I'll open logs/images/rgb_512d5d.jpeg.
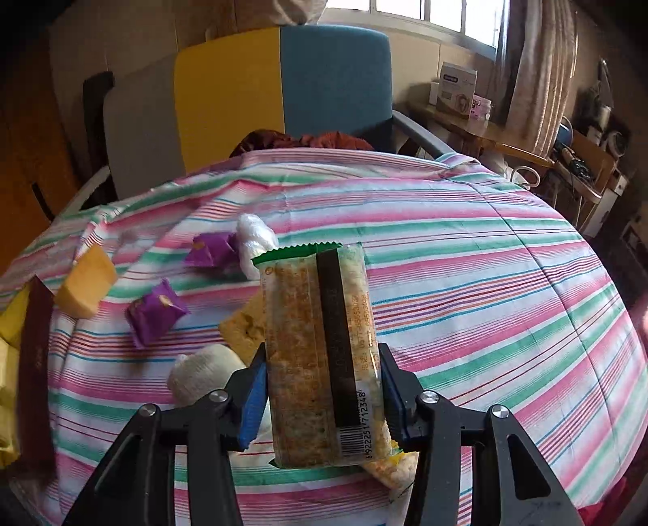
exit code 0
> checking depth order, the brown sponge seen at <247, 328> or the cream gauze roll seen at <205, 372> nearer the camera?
It's the cream gauze roll.
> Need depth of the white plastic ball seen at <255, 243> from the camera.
Looks like 8.7 inches.
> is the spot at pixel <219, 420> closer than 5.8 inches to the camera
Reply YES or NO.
YES
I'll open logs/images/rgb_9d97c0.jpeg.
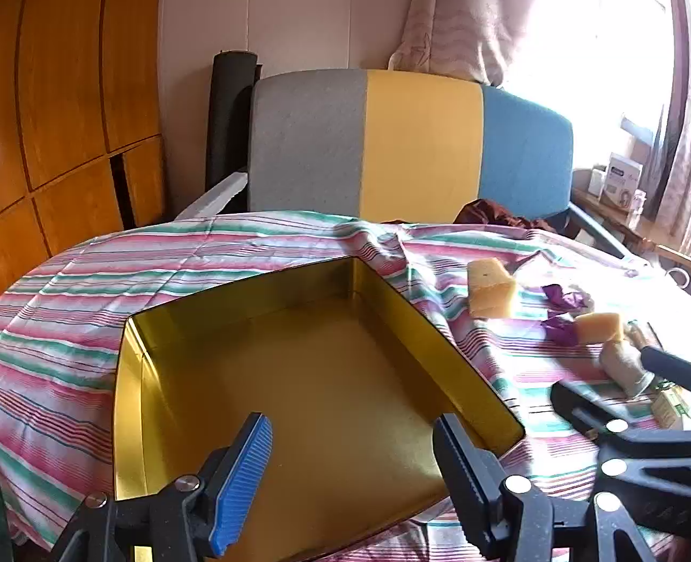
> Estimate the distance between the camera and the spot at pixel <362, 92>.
Estimated at 36.9 inches.
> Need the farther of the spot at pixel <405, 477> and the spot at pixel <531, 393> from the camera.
It's the spot at pixel <531, 393>.
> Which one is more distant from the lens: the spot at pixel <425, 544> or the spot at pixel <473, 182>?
The spot at pixel <473, 182>, it's more distant.
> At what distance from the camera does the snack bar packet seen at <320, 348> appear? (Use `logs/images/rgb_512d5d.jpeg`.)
The snack bar packet seen at <320, 348> sits about 3.9 inches away.
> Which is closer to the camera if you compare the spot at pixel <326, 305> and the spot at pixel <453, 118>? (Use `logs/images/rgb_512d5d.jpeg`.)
The spot at pixel <326, 305> is nearer.
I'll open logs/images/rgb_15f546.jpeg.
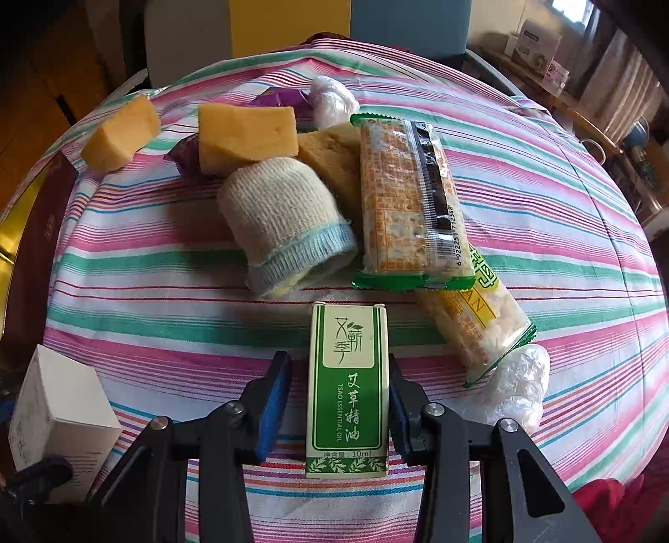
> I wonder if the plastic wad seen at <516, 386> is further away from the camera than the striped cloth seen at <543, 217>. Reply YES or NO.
NO
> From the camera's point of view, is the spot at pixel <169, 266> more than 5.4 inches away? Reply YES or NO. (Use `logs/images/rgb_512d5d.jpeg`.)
YES
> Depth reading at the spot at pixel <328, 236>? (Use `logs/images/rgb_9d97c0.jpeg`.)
Approximately 21.9 inches.
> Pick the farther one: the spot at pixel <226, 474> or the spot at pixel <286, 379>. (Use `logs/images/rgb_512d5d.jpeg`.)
I'd go with the spot at pixel <286, 379>.
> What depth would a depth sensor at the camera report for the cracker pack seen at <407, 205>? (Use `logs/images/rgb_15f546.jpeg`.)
Maybe 4.3 inches.
